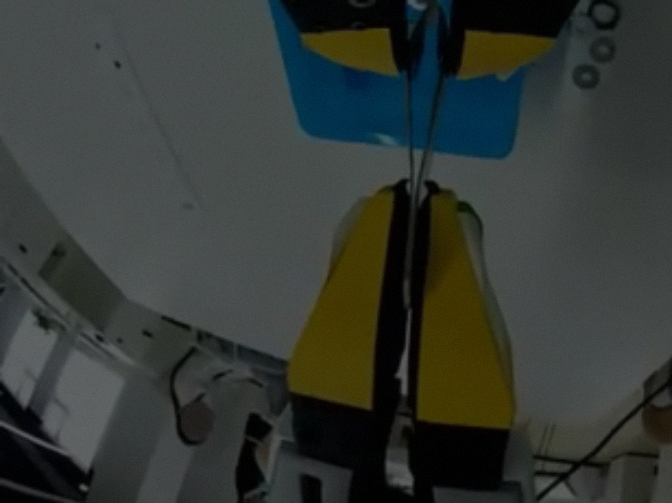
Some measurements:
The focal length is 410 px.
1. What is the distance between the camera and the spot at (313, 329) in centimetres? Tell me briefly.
Estimated at 9 centimeters.
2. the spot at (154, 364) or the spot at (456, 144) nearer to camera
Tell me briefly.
It's the spot at (456, 144).
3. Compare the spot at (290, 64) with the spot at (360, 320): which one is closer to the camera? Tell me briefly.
The spot at (360, 320) is nearer.
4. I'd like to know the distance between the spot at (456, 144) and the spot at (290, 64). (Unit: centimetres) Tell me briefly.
Close to 10 centimeters.
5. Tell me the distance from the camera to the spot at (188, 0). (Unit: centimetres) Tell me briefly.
Maybe 24 centimeters.
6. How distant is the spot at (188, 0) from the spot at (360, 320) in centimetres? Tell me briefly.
Straight line: 28 centimeters.
